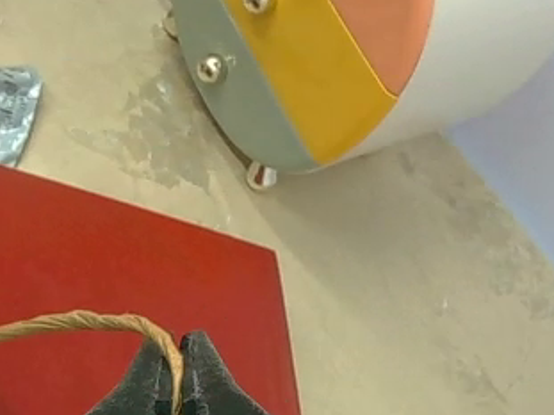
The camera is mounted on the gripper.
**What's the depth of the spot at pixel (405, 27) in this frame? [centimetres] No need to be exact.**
About 41 centimetres from the camera.

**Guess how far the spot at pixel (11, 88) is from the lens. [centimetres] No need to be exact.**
I'd say 48 centimetres.

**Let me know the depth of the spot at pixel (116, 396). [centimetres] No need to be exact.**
It's about 10 centimetres away.

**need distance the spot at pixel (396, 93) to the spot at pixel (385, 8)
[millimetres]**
It comes to 48 millimetres.

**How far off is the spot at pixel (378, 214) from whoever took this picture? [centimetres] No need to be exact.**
I'd say 63 centimetres.

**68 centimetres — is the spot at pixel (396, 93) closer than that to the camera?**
Yes.

